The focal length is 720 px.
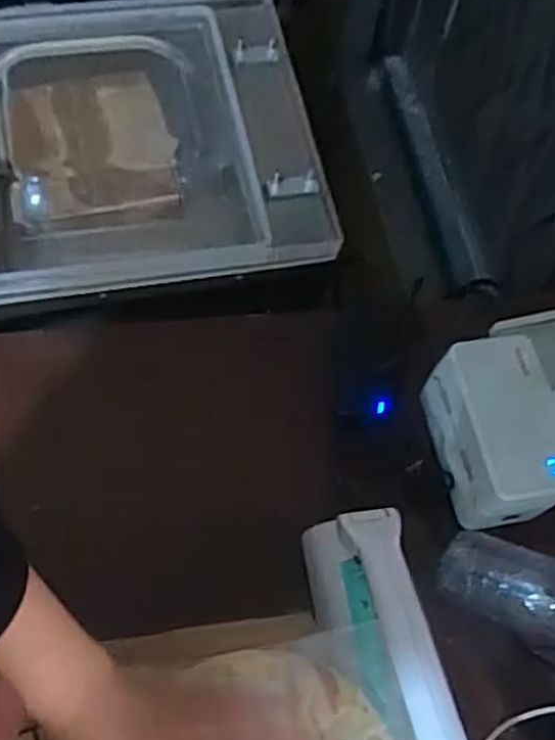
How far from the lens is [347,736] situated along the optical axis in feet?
1.500

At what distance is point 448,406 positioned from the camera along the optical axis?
64.3 centimetres

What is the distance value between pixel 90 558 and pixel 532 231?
2.636 feet

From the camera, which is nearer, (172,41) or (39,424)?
(39,424)

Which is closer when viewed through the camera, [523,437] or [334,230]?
[523,437]

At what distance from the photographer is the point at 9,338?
0.717 metres

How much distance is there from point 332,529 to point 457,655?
0.168 meters

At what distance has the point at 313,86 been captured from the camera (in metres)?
1.293

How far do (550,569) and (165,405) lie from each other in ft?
1.297

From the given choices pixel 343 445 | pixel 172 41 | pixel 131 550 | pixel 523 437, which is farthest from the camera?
pixel 172 41

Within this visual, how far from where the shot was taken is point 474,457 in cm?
59.7

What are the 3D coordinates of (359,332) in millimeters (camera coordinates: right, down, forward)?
(78, -29, 742)

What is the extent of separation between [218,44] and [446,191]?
544 millimetres

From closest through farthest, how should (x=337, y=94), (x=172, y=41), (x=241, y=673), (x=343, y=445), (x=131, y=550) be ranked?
1. (x=241, y=673)
2. (x=343, y=445)
3. (x=131, y=550)
4. (x=172, y=41)
5. (x=337, y=94)

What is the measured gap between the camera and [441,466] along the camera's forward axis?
654 millimetres

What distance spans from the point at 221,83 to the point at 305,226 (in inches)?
7.89

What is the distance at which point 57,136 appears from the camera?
94.8 centimetres

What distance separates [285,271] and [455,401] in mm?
220

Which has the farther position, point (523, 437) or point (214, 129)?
point (214, 129)

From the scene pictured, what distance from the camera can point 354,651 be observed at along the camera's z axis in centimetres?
49.9

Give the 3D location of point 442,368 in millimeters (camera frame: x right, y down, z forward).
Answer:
(143, 5, 660)

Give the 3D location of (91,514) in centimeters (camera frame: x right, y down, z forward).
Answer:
(-20.4, 16.0, 76.7)

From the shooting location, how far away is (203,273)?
73.1 cm
